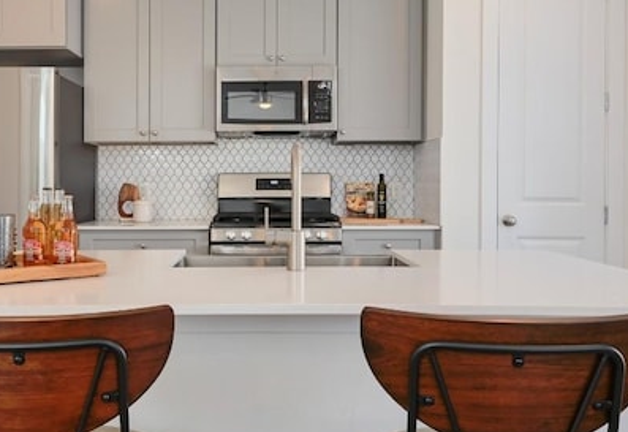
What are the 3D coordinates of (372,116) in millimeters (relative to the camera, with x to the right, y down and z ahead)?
(349, -612, 3573)

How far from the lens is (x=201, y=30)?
344 centimetres

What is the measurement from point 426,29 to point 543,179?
1.10 meters

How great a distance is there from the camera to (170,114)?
3.48 m

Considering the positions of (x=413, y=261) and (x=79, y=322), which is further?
(x=413, y=261)

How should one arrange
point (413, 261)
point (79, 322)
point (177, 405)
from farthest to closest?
point (413, 261) > point (177, 405) > point (79, 322)

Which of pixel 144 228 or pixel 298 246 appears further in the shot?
pixel 144 228

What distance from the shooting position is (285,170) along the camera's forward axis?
3871mm

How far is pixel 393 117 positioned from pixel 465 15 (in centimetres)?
71

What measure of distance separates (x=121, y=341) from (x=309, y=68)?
282cm

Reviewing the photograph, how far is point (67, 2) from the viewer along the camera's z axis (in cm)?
316

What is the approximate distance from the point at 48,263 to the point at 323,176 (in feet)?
8.08

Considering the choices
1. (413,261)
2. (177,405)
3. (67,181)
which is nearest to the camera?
(177,405)

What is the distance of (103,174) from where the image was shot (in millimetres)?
3779

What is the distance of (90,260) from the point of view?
1650mm

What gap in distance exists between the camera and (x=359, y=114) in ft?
11.7

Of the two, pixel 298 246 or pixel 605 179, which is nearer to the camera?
pixel 298 246

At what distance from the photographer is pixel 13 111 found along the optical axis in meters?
2.95

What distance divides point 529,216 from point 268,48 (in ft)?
5.83

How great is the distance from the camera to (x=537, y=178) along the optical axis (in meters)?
3.38

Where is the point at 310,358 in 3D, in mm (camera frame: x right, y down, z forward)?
(-13, 355, 1507)

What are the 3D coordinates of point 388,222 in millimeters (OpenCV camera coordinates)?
(432, 31, 3558)

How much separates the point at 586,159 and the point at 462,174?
0.67m
